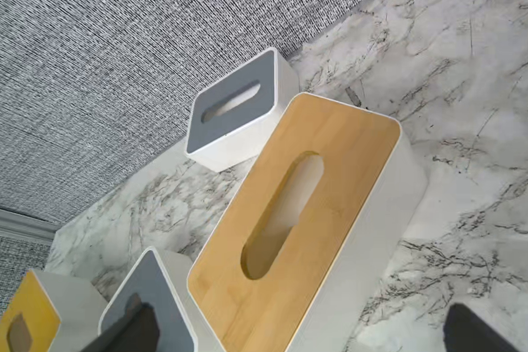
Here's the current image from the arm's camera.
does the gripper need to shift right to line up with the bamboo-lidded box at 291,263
No.
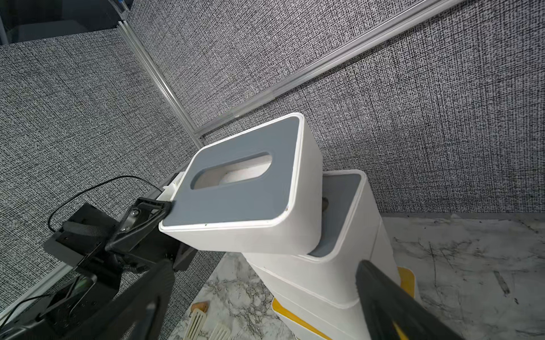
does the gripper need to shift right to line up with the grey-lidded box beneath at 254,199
No.
